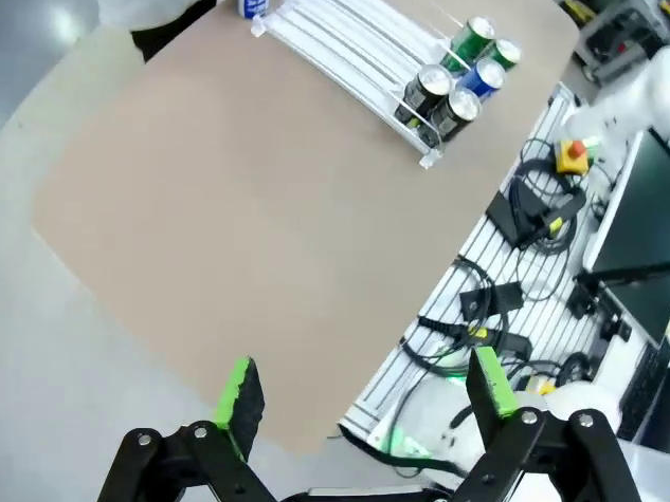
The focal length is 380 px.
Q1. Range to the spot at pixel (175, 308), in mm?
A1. It's roughly 503 mm from the lens.

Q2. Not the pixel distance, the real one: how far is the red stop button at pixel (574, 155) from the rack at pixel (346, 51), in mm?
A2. 571 mm or so.

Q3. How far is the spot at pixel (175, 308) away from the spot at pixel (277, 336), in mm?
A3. It comes to 151 mm.

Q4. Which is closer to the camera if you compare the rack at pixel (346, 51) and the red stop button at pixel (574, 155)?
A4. Going with the rack.

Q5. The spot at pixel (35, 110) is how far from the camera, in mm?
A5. Close to 1279 mm.

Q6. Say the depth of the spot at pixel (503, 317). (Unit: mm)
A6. Around 710 mm.

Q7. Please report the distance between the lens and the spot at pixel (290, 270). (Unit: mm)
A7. That's 539 mm.

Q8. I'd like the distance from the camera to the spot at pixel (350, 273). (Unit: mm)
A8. Roughly 554 mm from the viewpoint.

